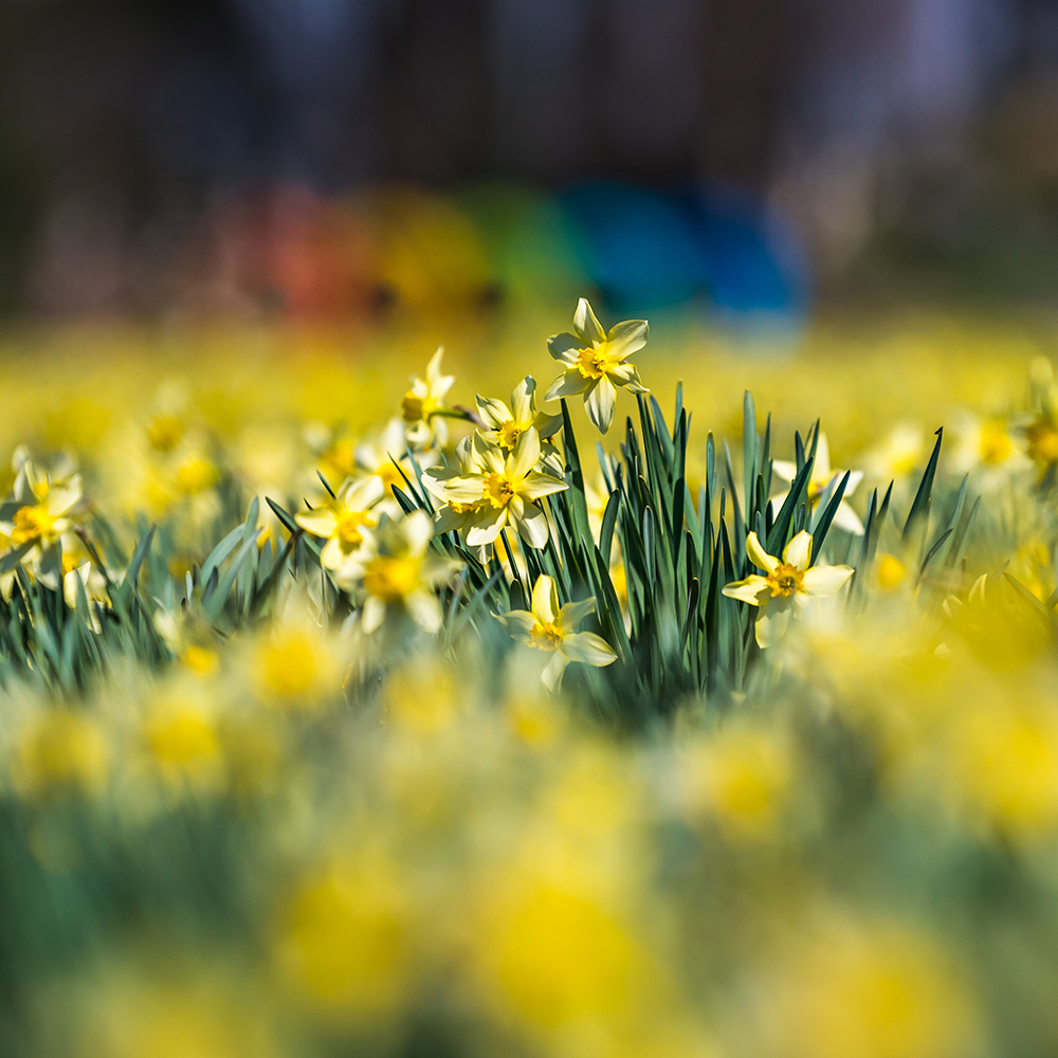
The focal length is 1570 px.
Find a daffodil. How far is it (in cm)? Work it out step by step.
Location: (597, 363)
Endpoints: (586, 299), (597, 427)
Apparent span = sqrt((597 - 586)^2 + (427 - 299)^2) = 128 px
Physical span: about 7.0 cm
Distance = focal length * physical span / apparent span = 1570 * 7.0 / 128 = 85.9 cm
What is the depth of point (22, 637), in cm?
91.9
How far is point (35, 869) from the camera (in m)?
0.644
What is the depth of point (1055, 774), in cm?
60.0
